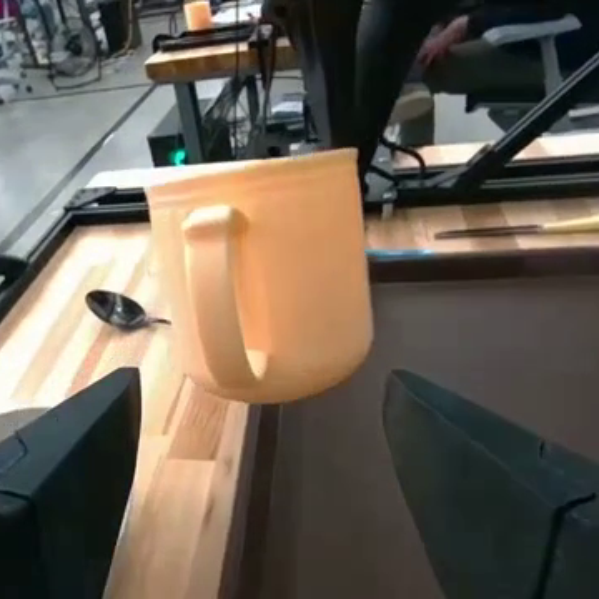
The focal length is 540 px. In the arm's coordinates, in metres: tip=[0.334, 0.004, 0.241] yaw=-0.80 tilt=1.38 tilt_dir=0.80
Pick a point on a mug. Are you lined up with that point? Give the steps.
Mug: at (268, 273)
Going straight down, the gripper lands: below the picture
Error right in the picture ≈ 0.003 m
Error up in the picture ≈ 0.081 m
Picture right, in the arm's axes = (cos(yaw), sin(yaw)) = (cos(-0.80), sin(-0.80)) = (0.697, -0.717)
Picture up, in the arm's axes = (-sin(yaw), cos(yaw)) = (0.717, 0.697)
Move = error right × picture right + error up × picture up = 0.003 × (0.697, -0.717) + 0.081 × (0.717, 0.697) = (0.060, 0.054) m
New position = tip + move = (0.334, 0.004) + (0.060, 0.054) = (0.394, 0.058) m
Distance to move = √(0.060² + 0.054²) = 0.081 m
Lined up (within 0.02 m)? 0.081 ≥ 0.02, so no
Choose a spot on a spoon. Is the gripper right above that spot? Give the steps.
Spoon: at (122, 311)
Going straight down, the gripper lands: below the picture
Error right in the picture ≈ -0.143 m
Error up in the picture ≈ 0.378 m
Picture right, in the arm's axes = (cos(yaw), sin(yaw)) = (cos(-0.80), sin(-0.80)) = (0.697, -0.717)
Picture up, in the arm's axes = (-sin(yaw), cos(yaw)) = (0.717, 0.697)
Move = error right × picture right + error up × picture up = -0.143 × (0.697, -0.717) + 0.378 × (0.717, 0.697) = (0.171, 0.366) m
New position = tip + move = (0.334, 0.004) + (0.171, 0.366) = (0.505, 0.370) m
Distance to move = √(0.171² + 0.366²) = 0.404 m
Lined up (within 0.02 m)? 0.404 ≥ 0.02, so no
